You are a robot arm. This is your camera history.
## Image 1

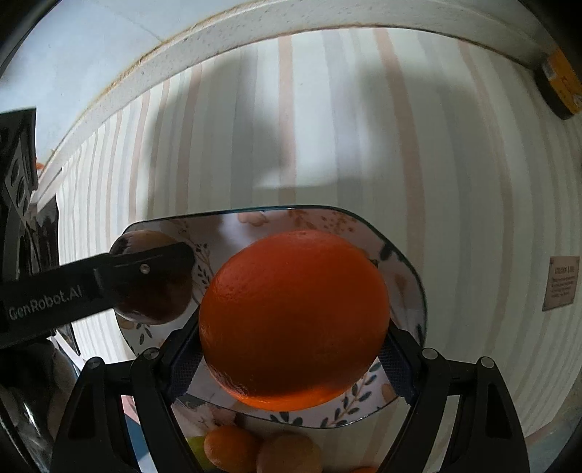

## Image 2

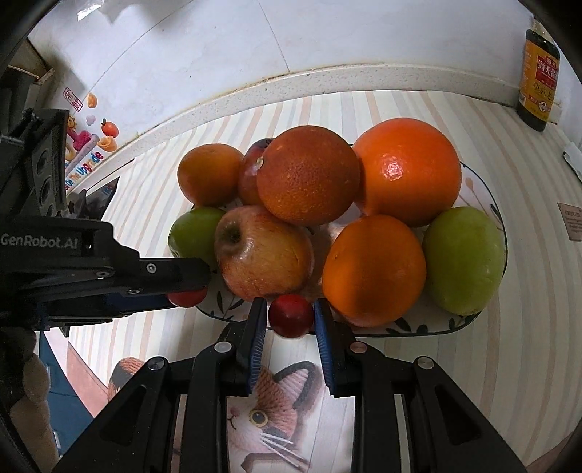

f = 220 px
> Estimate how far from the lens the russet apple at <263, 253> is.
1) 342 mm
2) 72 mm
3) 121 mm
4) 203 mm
3
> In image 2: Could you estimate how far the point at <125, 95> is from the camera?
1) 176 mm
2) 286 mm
2
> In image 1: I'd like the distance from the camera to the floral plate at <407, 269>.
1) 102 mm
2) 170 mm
1
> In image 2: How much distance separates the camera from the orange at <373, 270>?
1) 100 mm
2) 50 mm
1
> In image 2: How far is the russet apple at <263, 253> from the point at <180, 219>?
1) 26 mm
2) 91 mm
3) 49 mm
2
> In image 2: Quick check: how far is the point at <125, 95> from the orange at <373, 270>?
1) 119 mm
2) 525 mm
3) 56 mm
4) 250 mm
2
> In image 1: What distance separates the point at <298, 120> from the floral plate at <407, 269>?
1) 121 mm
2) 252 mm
1
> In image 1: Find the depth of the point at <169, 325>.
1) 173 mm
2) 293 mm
1
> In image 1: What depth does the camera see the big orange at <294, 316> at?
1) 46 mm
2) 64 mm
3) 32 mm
2
